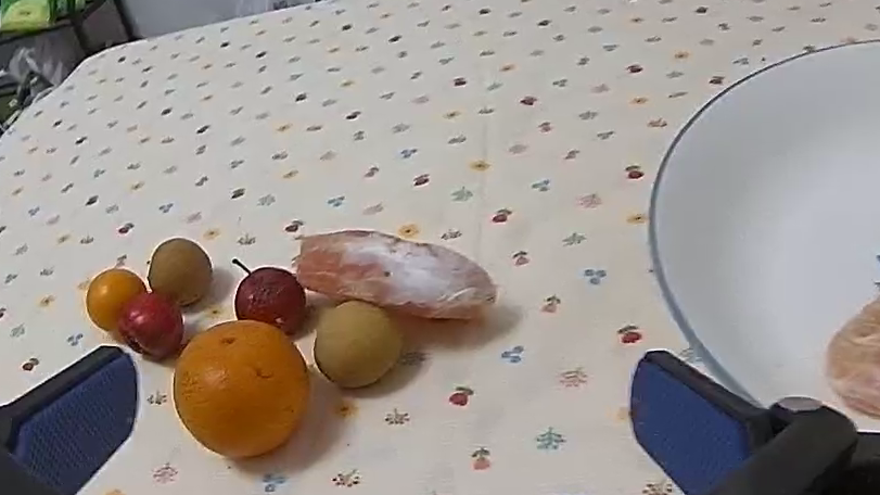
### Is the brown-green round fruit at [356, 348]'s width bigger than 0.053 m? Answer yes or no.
no

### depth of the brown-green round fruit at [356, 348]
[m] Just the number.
0.242

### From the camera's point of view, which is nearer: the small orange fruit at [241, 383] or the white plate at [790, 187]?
small orange fruit

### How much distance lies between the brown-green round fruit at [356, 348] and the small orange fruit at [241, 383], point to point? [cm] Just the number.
3.8

